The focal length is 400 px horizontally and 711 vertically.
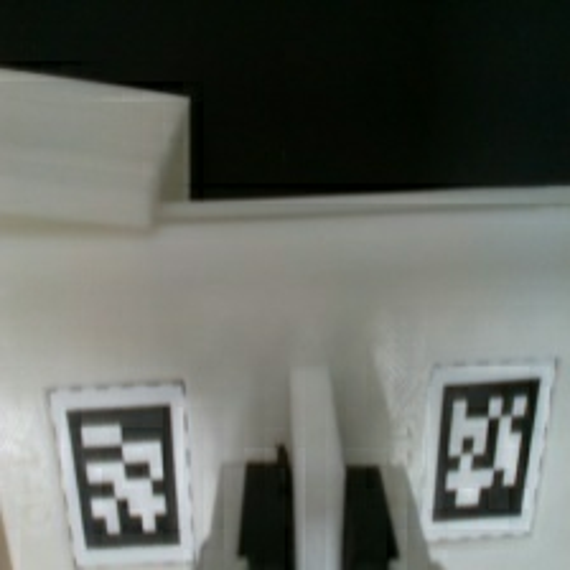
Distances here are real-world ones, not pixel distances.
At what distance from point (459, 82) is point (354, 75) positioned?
3.4 centimetres

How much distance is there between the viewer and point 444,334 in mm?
78

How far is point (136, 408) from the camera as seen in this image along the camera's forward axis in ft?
0.26

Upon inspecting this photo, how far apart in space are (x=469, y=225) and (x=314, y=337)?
31 millimetres

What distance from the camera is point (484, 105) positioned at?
13.2 centimetres

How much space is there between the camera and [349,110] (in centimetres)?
12.8

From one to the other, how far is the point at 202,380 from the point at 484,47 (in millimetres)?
107

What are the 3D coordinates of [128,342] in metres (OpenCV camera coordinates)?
(-0.030, 0.007, 0.076)

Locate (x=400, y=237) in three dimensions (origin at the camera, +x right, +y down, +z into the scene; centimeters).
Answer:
(2.1, -0.4, 7.4)

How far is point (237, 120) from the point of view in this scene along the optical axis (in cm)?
12.5

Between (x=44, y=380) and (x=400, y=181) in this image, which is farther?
(x=400, y=181)

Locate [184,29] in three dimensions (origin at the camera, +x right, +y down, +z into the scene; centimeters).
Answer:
(-3.1, -4.1, 11.8)

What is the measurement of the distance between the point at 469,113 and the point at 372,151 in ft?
0.11

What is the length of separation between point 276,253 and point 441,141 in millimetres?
83

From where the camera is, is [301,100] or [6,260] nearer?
[6,260]

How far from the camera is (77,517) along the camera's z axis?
0.274 feet

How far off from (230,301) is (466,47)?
0.10m

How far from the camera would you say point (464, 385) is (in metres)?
0.08

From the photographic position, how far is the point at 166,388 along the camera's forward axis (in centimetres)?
7.8

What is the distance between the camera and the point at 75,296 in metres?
0.07

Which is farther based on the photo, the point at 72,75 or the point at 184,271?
the point at 72,75
